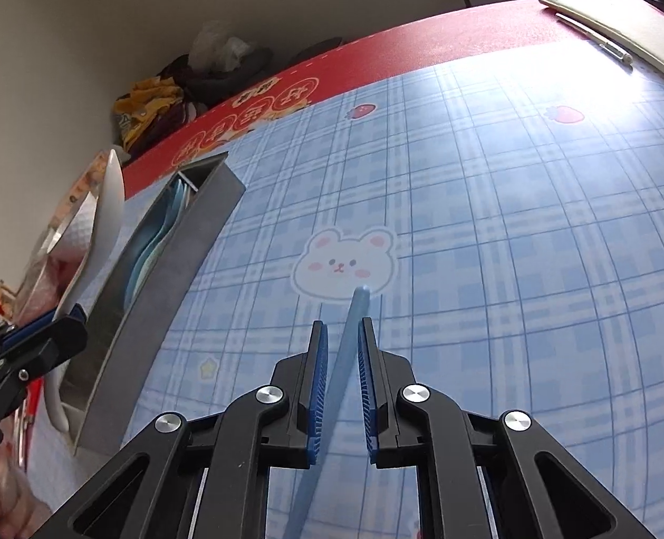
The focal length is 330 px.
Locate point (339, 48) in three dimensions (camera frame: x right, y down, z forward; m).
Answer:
(0.010, -0.351, 0.434)

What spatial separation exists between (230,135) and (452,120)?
31.3 centimetres

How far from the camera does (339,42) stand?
35.28 inches

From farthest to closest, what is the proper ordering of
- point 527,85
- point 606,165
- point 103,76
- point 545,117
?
point 103,76
point 527,85
point 545,117
point 606,165

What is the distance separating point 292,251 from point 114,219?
4.67 inches

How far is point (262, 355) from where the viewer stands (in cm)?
17.8

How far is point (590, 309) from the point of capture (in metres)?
0.106

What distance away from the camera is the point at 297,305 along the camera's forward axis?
7.32 inches

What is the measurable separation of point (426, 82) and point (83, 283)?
0.305 meters

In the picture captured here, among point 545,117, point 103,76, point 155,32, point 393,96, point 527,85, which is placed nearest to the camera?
point 545,117

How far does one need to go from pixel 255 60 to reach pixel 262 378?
1096 mm

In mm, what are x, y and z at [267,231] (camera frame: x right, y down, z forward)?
(-48, -28, 239)

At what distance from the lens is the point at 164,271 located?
0.741 feet

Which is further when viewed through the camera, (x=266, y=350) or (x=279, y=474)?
(x=266, y=350)

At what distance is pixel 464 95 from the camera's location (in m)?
0.222

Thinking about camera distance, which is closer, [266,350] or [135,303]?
[266,350]

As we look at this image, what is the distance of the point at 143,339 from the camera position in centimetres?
21.3

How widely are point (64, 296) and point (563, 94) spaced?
33.5 cm

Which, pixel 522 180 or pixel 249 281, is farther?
pixel 249 281

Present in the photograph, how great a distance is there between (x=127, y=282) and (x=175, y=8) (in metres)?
1.272

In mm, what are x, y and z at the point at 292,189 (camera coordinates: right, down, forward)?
(-32, -64, 254)

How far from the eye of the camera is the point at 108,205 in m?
0.111

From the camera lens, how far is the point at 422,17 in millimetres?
858
